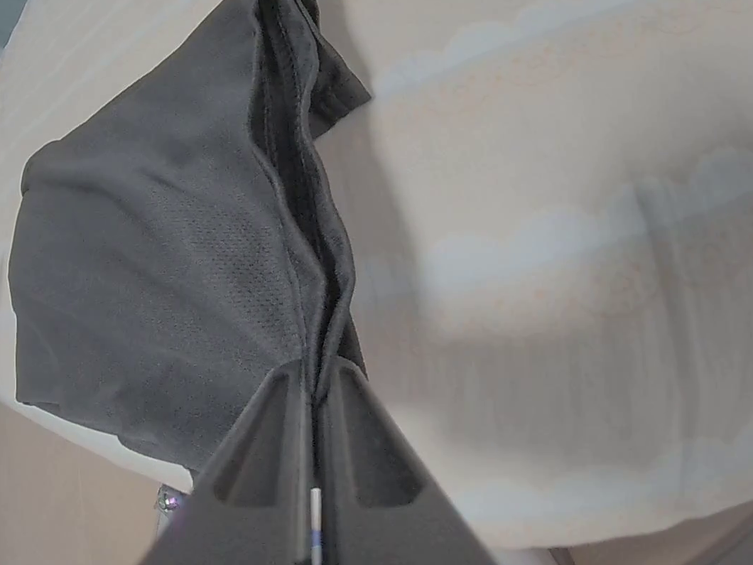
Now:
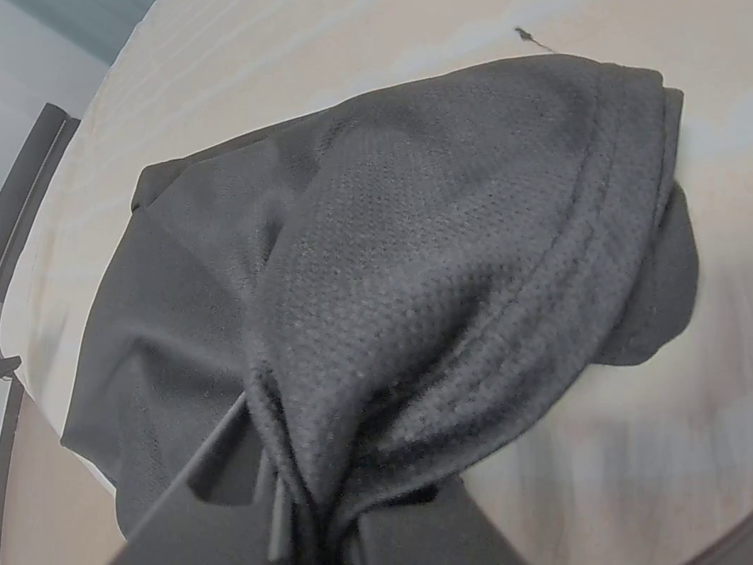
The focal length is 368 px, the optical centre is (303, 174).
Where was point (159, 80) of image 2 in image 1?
[58, 53]
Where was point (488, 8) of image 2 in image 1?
out of view
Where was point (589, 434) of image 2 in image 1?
[418, 254]
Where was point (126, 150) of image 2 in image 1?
[31, 126]
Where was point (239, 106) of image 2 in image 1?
[137, 64]
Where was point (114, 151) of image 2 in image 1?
[21, 128]
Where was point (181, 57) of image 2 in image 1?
[78, 28]
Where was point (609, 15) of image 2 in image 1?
out of view
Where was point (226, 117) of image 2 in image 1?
[126, 75]
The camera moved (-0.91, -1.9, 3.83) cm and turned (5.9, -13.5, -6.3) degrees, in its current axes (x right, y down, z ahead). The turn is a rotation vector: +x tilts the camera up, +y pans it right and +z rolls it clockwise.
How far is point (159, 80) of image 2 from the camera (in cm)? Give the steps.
Same point in image 1: (58, 53)
Lens distortion: too large to triangulate
Depth by eye ≈ 47.6 cm
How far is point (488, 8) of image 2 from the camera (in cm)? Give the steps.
Same point in image 1: out of view, so can't triangulate
Depth by eye ≈ 14.7 cm
